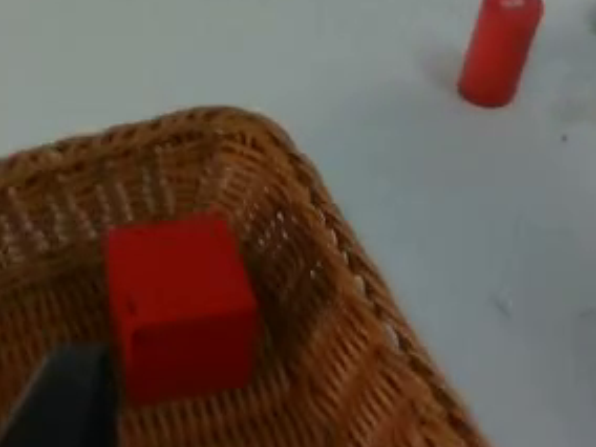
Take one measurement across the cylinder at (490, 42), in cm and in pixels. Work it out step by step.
True size ≈ 2.8 cm
Edge pixels: (470, 35), (528, 55)
Apparent size = √((528 - 470)² + (55 - 35)²) = 61 px
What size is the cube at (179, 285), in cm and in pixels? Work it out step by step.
True size ≈ 6.6 cm
Edge pixels: (168, 223), (198, 393)
Apparent size = √((198 - 168)² + (393 - 223)²) = 173 px
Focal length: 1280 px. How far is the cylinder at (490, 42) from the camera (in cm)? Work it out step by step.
Distance = focal length · true size / apparent size = 1280 · 2.8 / 61 = 58.8 cm
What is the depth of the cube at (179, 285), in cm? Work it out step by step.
Distance = focal length · true size / apparent size = 1280 · 6.6 / 173 = 48.8 cm
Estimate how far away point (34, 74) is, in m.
0.666
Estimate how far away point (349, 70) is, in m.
0.669
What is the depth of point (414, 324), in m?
0.551
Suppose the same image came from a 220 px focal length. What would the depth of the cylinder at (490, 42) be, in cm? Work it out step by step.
Distance = focal length · true size / apparent size = 220 · 2.8 / 61 = 10.1 cm
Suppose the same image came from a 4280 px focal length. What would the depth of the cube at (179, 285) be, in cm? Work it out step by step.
Distance = focal length · true size / apparent size = 4280 · 6.6 / 173 = 163.3 cm
